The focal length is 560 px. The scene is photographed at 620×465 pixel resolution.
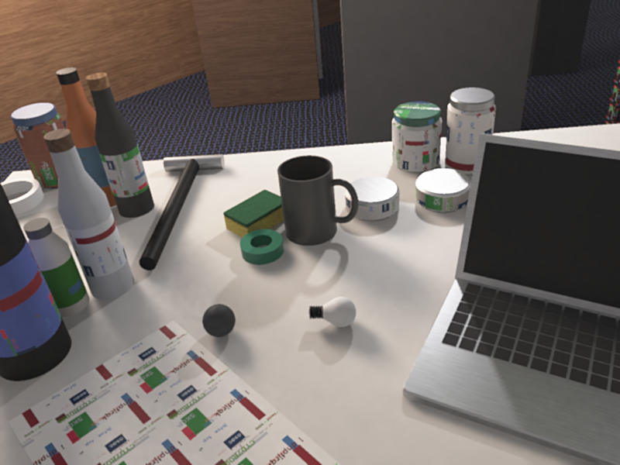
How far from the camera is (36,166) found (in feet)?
3.344

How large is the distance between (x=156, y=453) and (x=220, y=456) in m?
0.066

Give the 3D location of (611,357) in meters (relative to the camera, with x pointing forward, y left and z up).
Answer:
(0.597, -0.319, -0.132)

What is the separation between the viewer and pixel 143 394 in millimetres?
626

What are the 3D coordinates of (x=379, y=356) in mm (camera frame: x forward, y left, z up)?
(642, -79, -141)

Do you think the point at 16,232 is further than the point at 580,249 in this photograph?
No

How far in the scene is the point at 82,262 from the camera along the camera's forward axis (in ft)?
2.417

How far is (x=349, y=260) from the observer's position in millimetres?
793

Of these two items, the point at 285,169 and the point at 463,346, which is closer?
the point at 463,346

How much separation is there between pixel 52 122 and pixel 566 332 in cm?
88.0

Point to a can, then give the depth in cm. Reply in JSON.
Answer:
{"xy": [374, 198], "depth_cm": 85.7}

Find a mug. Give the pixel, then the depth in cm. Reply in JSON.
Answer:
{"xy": [311, 199], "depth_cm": 78.7}

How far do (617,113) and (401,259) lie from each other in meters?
1.754

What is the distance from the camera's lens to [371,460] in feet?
1.757

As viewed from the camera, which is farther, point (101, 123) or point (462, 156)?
point (462, 156)

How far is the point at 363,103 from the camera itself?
2.637m

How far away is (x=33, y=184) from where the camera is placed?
3.345 feet

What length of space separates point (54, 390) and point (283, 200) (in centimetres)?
37.8

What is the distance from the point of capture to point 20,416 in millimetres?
615

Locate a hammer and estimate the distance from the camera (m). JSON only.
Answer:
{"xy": [176, 201], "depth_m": 0.924}
